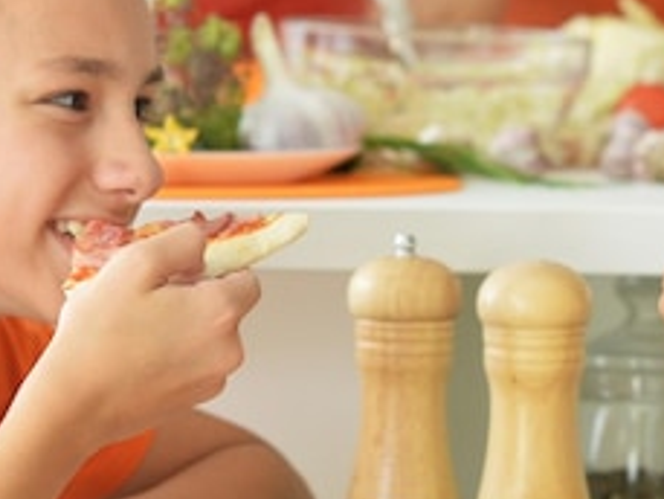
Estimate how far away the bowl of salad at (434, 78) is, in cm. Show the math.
Edge pixels: (285, 56), (588, 70)
Real size ≈ 23.5 cm
Size in pixels = √((588 − 285)² + (70 − 56)²) = 303 px
Focal length ≈ 2780 px
Distance = focal length × real size ÷ size in pixels = 2780 × 23.5 ÷ 303 = 215.6 cm
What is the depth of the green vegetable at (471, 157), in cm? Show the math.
Edge pixels: (367, 153), (555, 181)
Real size ≈ 13.8 cm
Size in pixels = √((555 − 367)² + (181 − 153)²) = 190 px
Distance = focal length × real size ÷ size in pixels = 2780 × 13.8 ÷ 190 = 201.9 cm
